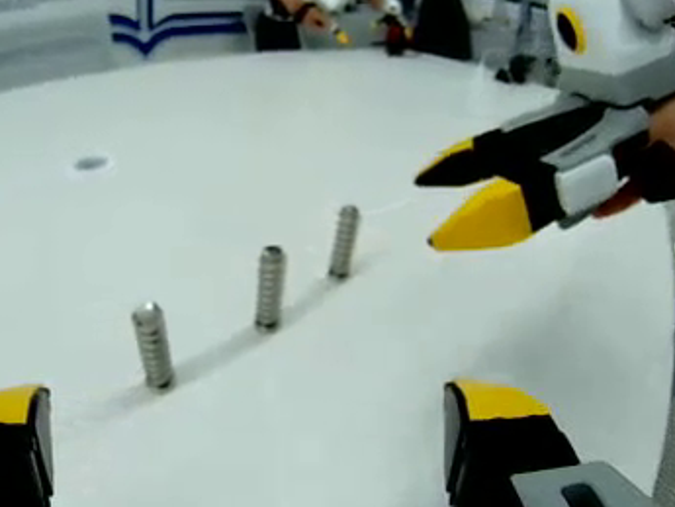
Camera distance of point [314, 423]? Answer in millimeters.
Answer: 206 mm.
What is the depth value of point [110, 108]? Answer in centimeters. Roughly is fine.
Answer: 60 cm.
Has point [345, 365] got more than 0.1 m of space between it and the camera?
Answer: Yes.
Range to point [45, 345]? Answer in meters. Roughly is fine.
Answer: 0.20 m.
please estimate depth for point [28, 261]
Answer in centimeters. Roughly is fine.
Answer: 26 cm.
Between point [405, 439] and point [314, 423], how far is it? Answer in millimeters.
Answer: 50 mm.
